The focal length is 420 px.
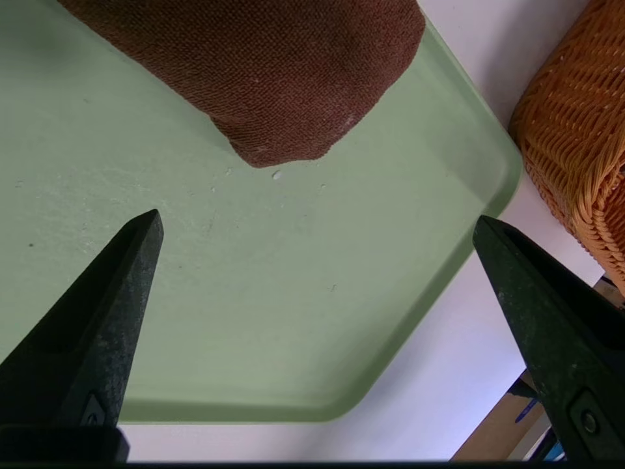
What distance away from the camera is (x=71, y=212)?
0.553 feet

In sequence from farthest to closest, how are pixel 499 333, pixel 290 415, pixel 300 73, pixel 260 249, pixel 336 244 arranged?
pixel 499 333
pixel 290 415
pixel 336 244
pixel 260 249
pixel 300 73

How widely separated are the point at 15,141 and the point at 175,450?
0.232 meters

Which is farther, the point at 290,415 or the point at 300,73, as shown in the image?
the point at 290,415

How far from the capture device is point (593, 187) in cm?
24.0

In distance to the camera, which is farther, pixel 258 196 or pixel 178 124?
pixel 258 196

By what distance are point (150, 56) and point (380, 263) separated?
0.734 feet

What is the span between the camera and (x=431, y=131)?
0.275m

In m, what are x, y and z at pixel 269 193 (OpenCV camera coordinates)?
(-0.023, -0.022, 0.223)

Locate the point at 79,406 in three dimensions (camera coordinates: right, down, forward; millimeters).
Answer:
(-39, 28, 66)

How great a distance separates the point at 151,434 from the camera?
26.4cm

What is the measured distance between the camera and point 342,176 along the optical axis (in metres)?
0.248

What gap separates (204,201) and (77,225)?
0.058 metres

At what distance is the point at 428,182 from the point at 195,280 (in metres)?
0.173

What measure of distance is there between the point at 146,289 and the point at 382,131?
18.3cm

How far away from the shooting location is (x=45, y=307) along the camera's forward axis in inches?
7.14

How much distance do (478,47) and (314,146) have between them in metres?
0.158

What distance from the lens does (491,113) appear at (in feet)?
0.941

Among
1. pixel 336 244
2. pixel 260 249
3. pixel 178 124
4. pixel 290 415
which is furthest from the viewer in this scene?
pixel 290 415

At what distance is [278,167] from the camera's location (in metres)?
0.219

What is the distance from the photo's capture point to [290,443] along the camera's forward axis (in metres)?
0.369

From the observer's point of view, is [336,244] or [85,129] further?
[336,244]

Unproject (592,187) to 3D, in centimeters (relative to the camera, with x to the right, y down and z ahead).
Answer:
(15.4, -2.6, 24.1)
